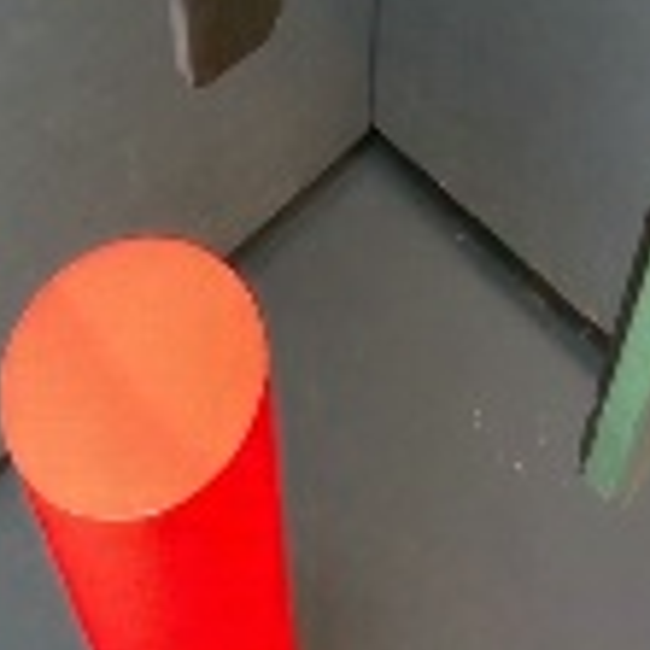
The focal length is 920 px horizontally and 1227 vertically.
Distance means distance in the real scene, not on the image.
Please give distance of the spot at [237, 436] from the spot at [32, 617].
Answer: 181 millimetres.
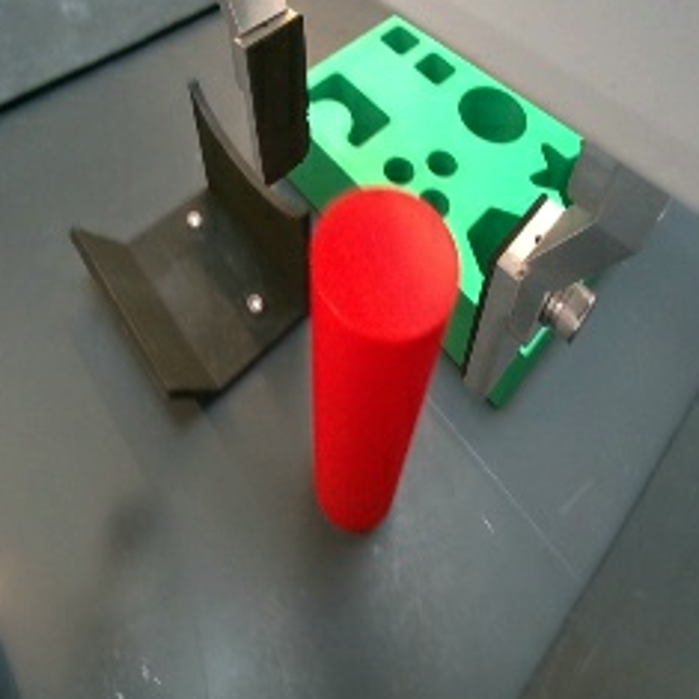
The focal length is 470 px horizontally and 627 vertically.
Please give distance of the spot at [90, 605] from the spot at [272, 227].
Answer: 188 millimetres.
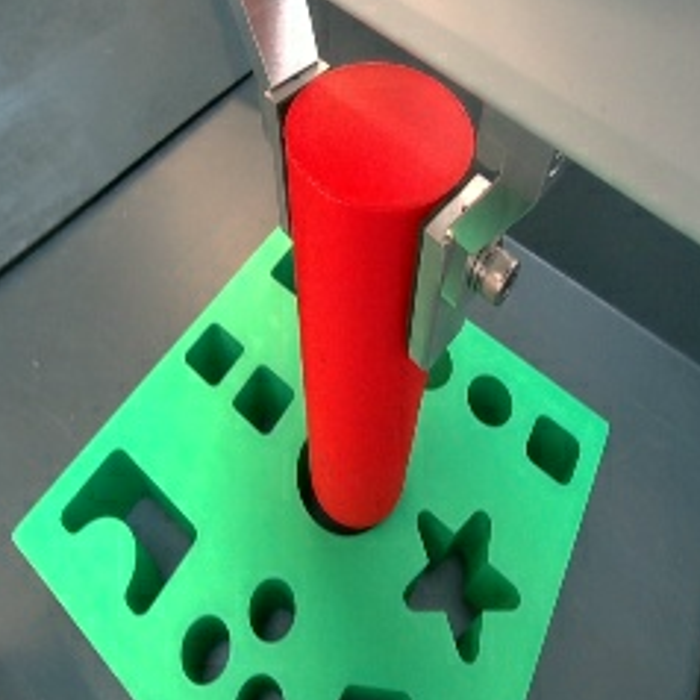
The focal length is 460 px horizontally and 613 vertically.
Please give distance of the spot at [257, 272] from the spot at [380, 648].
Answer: 183 millimetres.
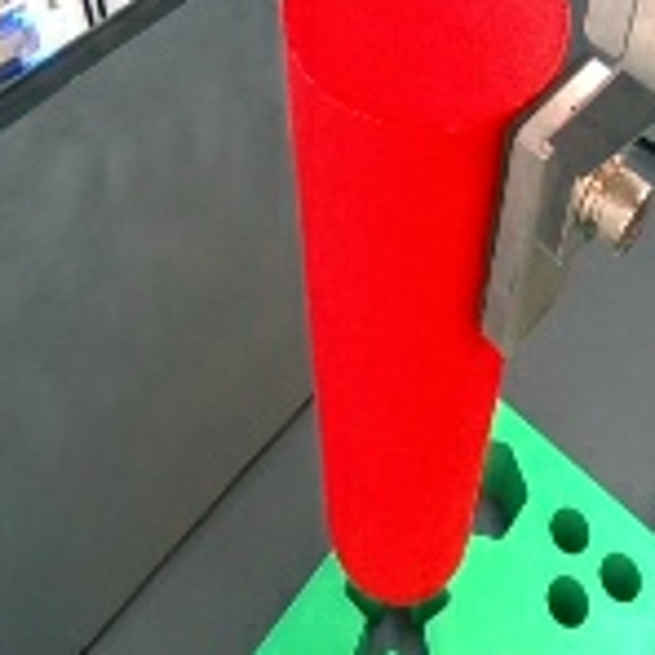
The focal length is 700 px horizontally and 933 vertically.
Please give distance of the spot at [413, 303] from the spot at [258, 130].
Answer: 344 millimetres.
